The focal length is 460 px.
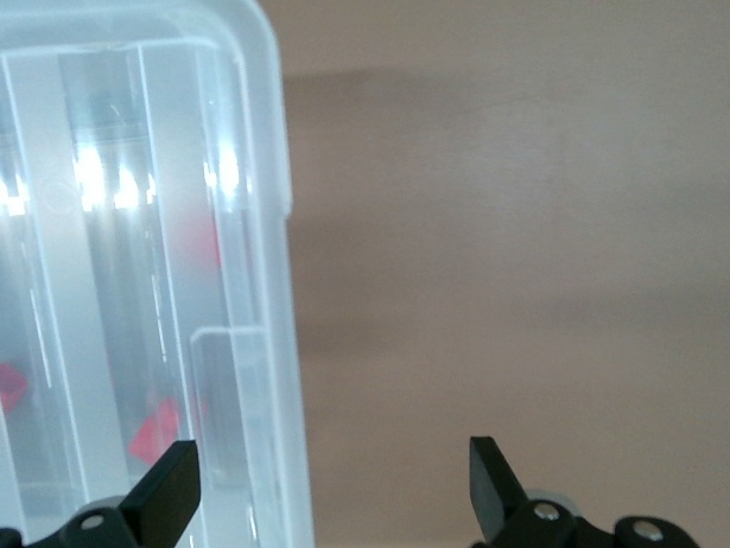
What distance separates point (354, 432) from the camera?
0.418 meters

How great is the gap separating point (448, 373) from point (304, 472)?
0.184 metres

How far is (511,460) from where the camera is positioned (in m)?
0.416

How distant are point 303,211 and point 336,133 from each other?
7.0 centimetres

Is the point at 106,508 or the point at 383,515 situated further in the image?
the point at 383,515

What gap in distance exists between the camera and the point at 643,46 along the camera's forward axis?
1.177 feet

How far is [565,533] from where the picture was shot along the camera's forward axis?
9.6 cm

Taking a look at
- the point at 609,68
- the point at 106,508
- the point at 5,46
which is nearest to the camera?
the point at 106,508

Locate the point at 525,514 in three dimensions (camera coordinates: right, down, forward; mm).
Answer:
(37, 55, 103)

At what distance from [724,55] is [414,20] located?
24.3 centimetres

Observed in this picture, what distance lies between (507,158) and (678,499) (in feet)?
1.149

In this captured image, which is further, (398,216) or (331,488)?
(331,488)

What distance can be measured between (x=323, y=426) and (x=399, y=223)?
19.6cm

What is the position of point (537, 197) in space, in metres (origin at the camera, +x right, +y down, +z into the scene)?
(0.142, -0.063, 0.380)

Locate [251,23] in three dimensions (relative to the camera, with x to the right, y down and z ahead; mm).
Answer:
(-57, -125, 229)

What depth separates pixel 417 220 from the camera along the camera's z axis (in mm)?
386

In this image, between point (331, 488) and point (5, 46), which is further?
point (331, 488)

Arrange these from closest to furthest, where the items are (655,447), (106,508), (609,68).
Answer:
(106,508) → (609,68) → (655,447)

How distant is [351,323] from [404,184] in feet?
0.416

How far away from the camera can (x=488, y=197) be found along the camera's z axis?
0.381m

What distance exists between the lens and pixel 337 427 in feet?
1.370

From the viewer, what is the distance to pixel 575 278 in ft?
1.275

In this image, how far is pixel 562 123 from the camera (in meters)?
0.370
